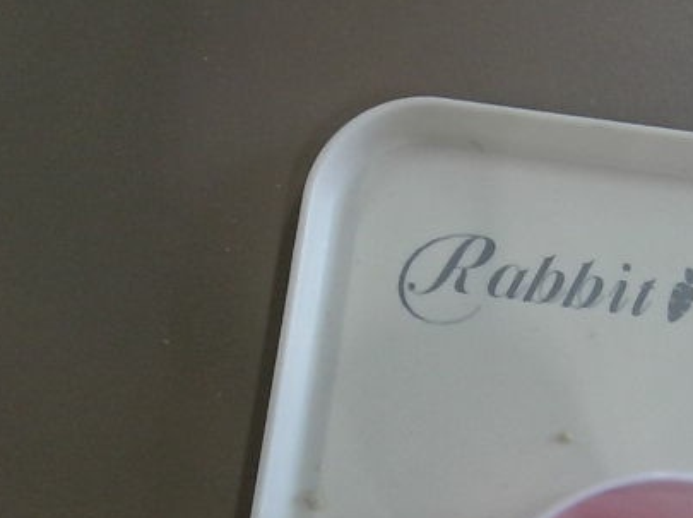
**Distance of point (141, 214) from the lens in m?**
0.238 m

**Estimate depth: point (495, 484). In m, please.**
0.214 m

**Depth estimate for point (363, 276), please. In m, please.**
0.229 m

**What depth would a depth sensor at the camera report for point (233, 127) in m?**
0.243 m

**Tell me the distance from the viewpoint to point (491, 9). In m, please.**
0.248 m

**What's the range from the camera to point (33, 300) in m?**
0.234 m

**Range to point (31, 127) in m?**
0.246 m

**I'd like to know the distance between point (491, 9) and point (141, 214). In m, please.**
0.123 m

